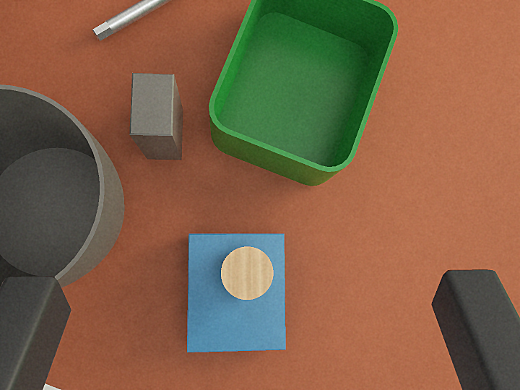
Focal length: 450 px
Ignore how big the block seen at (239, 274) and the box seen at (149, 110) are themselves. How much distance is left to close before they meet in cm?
4.8

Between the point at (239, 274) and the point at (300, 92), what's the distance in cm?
13.1

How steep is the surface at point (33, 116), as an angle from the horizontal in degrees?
86

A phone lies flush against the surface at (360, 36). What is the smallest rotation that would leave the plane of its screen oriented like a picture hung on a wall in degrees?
0

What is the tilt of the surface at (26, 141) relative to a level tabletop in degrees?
79

